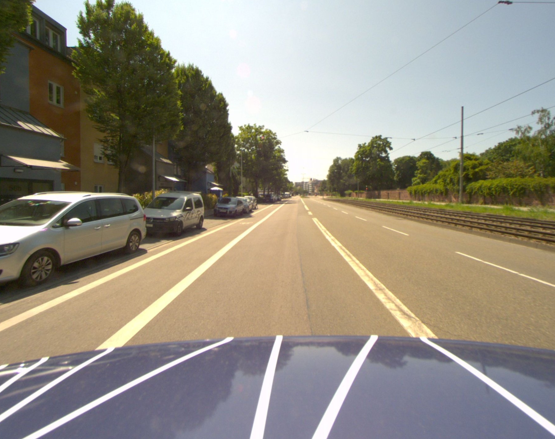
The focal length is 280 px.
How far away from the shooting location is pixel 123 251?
25.2ft

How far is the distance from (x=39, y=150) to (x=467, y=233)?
17.6 meters

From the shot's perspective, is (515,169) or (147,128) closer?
(147,128)

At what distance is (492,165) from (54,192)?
3855 centimetres

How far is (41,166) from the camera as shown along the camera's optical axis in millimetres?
10434

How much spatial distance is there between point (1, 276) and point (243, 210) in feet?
63.0

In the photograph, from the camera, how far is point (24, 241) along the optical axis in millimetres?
5148

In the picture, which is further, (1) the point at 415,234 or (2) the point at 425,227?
(2) the point at 425,227

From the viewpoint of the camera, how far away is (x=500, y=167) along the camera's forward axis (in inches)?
1178

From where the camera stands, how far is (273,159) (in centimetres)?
5441

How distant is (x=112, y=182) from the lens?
768 inches

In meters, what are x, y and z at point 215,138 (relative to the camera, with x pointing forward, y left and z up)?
(25.21, 5.67, 7.46)

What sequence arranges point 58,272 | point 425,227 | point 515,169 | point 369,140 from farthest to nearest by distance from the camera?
point 369,140 → point 515,169 → point 425,227 → point 58,272

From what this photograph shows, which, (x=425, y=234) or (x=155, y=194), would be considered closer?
(x=425, y=234)

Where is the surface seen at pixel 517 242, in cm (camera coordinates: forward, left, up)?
(902, -770, -73)

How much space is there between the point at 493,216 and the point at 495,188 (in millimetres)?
13540

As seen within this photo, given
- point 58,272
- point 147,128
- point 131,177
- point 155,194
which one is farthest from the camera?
point 131,177

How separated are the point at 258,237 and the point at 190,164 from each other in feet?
62.1

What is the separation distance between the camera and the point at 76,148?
16282 millimetres

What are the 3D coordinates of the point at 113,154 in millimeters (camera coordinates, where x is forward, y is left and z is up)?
(16040, 9489, 3813)

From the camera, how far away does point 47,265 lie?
217 inches

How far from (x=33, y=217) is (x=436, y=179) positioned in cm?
4459

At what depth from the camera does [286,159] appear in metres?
66.3
